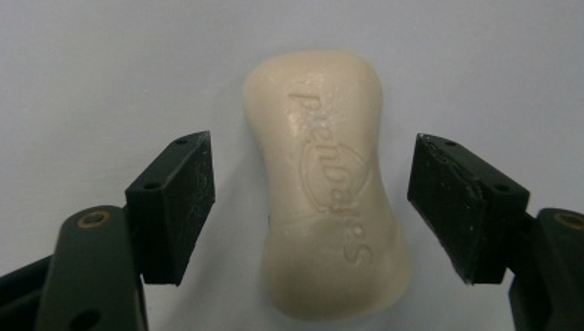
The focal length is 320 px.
Estimate the distance from the camera to the soap. Report lengths in inches. Roughly is fine.
~4 inches
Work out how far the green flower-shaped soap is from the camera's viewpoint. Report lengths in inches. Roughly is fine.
No green flower-shaped soap in view, so I can't say.
Estimate how far from the lens the spot at pixel (x=95, y=43) is. Report lengths in inches. Roughly is fine.
~5 inches
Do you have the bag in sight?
No
